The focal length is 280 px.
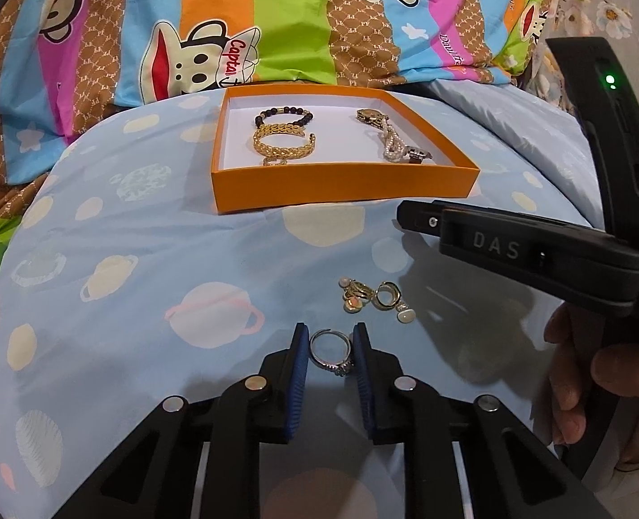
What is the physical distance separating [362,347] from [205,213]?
13.6 cm

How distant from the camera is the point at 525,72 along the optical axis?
671 mm

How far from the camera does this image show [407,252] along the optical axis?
0.169m

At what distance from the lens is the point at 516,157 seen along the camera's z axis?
0.320 meters

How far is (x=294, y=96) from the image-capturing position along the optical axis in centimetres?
30.4

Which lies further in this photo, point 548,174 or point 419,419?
point 548,174

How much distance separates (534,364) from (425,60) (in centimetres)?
60.4

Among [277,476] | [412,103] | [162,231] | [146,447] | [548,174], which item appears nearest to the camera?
[146,447]

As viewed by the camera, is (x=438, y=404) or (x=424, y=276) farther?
(x=424, y=276)

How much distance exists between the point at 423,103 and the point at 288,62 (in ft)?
0.825

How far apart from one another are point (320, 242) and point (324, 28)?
18.90 inches

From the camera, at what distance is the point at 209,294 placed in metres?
0.138

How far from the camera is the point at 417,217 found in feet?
0.519

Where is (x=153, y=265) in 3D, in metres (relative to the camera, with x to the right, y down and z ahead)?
(-0.100, 0.003, 0.145)

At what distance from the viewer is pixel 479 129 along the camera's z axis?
14.66 inches

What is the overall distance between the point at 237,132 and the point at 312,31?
1.078 ft

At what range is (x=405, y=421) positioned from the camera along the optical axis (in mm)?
65

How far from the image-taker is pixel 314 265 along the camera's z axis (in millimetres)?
157

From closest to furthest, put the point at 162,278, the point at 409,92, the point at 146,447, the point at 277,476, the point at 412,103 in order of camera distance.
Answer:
the point at 146,447 < the point at 277,476 < the point at 162,278 < the point at 412,103 < the point at 409,92

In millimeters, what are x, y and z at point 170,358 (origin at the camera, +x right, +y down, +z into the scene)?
(-72, 48, 113)

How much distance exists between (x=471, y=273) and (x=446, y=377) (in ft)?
0.251

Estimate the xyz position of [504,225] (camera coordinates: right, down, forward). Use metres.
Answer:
(0.059, -0.011, 0.074)

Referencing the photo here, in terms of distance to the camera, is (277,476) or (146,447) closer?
(146,447)
